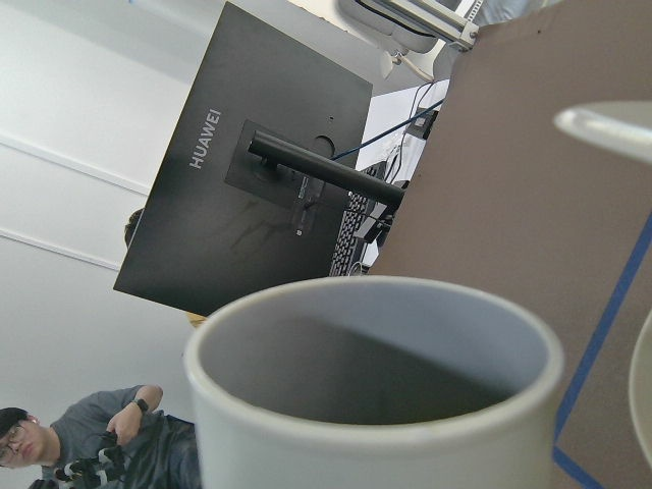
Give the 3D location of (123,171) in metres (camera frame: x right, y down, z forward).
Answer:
(-1.032, -0.362, 2.388)

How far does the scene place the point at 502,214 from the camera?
0.488 metres

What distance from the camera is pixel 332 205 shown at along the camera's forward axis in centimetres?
84.0

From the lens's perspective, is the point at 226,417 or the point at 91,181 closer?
the point at 226,417

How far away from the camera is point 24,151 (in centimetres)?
225.2

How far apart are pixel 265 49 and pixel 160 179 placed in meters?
0.312

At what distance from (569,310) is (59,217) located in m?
2.500

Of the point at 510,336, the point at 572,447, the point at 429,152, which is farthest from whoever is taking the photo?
the point at 429,152

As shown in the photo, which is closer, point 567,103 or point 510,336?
point 510,336

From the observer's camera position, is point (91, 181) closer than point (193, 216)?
No

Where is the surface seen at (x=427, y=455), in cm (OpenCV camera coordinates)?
(1.7, 3.6, 7.9)

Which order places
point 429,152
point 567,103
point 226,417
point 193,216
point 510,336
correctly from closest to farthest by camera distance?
point 226,417 → point 510,336 → point 567,103 → point 429,152 → point 193,216

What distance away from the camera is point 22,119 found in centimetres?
222.6

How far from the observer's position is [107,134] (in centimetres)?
234.1

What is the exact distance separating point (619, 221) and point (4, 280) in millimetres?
2684

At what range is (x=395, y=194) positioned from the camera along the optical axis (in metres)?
0.777

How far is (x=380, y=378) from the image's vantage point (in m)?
0.146

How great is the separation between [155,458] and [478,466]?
199.2 centimetres

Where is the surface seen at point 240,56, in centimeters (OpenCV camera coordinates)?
(-14.9, -32.3, 81.5)

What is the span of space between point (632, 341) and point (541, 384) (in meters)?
0.273

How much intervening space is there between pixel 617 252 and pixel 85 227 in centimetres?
249.4

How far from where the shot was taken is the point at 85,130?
2.310 metres

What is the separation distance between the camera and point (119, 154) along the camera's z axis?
93.30 inches
